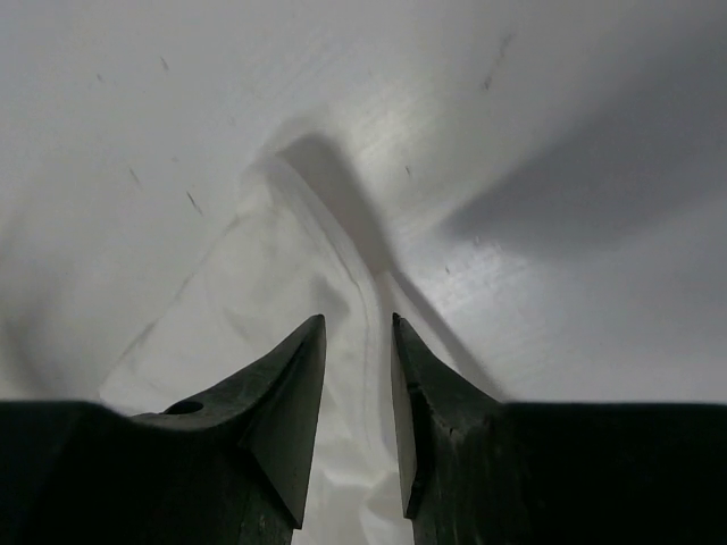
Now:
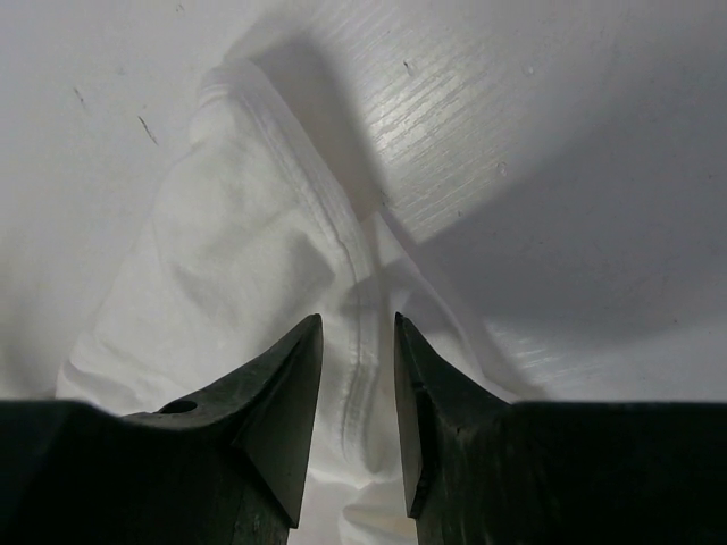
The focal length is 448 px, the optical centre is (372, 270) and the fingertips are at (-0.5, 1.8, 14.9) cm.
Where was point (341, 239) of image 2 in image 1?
[353, 277]
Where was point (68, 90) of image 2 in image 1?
[124, 169]
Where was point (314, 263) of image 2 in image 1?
[333, 301]
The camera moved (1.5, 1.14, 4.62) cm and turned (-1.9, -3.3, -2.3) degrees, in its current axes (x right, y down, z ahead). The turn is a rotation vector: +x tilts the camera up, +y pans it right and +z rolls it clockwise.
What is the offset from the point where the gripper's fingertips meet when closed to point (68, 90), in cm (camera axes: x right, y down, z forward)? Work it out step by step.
In image 1: (124, 169)
Lens distortion: small
Corrected for the turn = (124, 169) rotated by (1.9, 3.3, 2.3) degrees = (159, 147)
Parallax in x = 159 − 68 = 91 px
Pixels from centre = 159 − 372 = -213 px
Depth = (focal length × move right − pixels from centre × move ahead) / parallax = (448 × 1.5 − (-213) × 4.62) / 91 = (672 − (-984.06)) / 91 = 1656.06 / 91 = 18.2 cm
Right of the camera ≈ -12.5 cm
Down from the camera ≈ -7.4 cm
Offset = (right, down, depth) − fingertips = (-12.5, -7.4, 18.2) − (-0.5, 1.8, 14.9) = (-12.0, -9.2, 3.3) cm
Is that point where the fingertips would close? no
